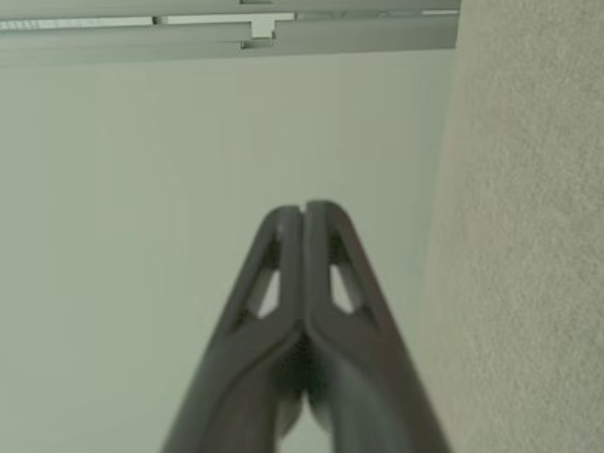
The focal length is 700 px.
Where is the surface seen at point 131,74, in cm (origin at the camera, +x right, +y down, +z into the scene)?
(-18.0, -16.2, 73.2)

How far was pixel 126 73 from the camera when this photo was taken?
72.9 cm

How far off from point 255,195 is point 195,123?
0.120 meters

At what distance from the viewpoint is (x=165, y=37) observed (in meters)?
0.716

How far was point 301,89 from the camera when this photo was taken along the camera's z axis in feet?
2.536

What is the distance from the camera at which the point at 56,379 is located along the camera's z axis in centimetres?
95.2

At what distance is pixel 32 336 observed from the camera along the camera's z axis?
0.905 m

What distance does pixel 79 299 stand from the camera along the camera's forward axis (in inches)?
34.74

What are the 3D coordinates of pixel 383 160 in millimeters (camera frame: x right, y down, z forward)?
(99, -80, 842)

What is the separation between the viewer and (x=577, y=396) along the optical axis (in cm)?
27.9

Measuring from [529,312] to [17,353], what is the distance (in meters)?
0.770

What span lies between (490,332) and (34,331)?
688 mm

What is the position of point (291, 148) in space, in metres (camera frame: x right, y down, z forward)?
(-0.011, -0.091, 0.815)

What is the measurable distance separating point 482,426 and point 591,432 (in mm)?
131

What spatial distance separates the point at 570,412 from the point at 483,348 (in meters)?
0.101

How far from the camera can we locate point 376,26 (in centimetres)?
73.5

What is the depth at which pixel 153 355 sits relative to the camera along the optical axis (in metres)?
0.957
